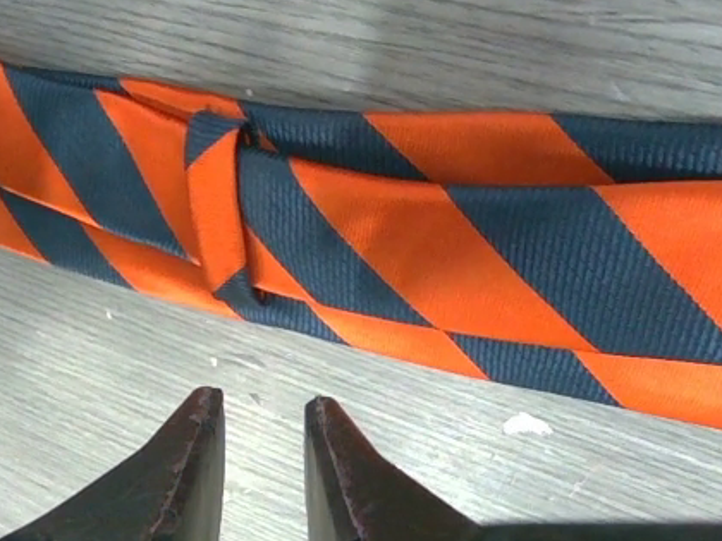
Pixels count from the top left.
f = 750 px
Of the spot at 24,158 and the spot at 624,339, the more distant from the viewpoint is the spot at 24,158.
The range from the camera to the spot at 349,47 is 0.144 m.
From where the picture was taken, the spot at 177,359 is about 0.206 m away.
